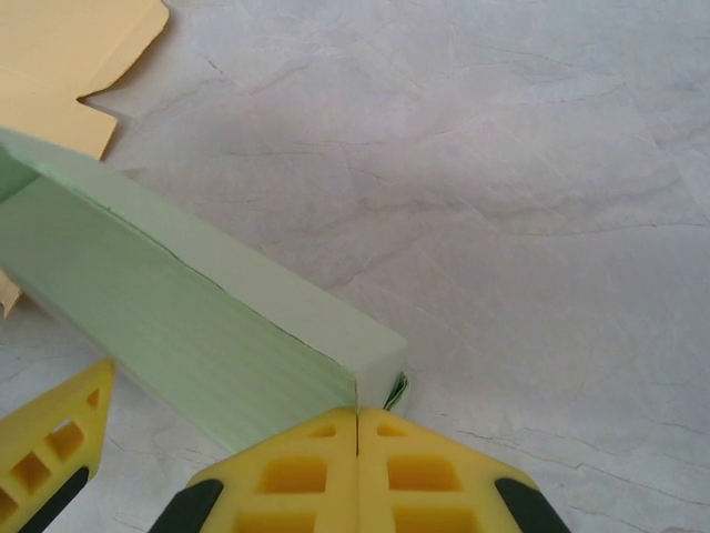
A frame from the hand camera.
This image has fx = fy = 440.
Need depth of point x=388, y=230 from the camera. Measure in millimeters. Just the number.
229
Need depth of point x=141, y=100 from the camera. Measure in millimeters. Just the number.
298
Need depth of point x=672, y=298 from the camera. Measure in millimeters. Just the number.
190
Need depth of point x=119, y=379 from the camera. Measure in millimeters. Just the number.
238
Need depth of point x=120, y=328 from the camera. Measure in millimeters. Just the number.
132
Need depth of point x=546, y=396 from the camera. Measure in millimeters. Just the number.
190
